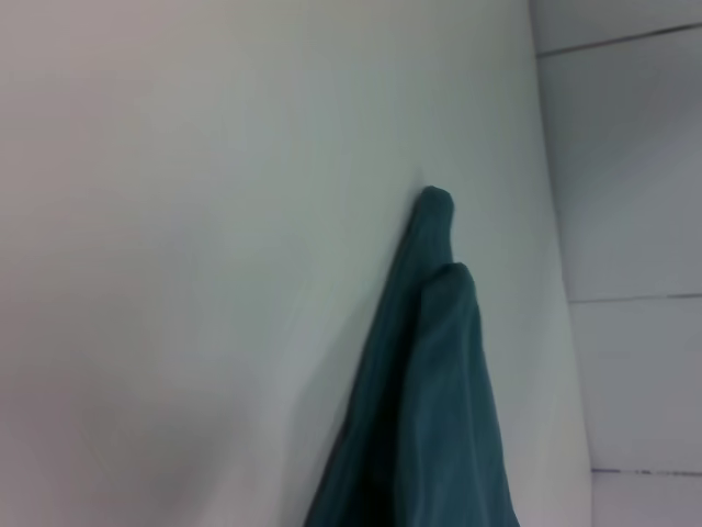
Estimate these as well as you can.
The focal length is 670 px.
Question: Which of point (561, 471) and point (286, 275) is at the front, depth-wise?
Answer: point (286, 275)

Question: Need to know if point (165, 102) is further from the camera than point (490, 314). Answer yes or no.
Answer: No.

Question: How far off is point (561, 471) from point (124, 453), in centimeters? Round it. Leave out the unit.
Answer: 80

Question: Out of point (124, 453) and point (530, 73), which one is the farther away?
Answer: point (530, 73)

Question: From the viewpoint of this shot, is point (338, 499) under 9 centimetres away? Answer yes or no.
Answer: No.

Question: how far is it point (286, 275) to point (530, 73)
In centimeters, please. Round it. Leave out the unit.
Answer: 73

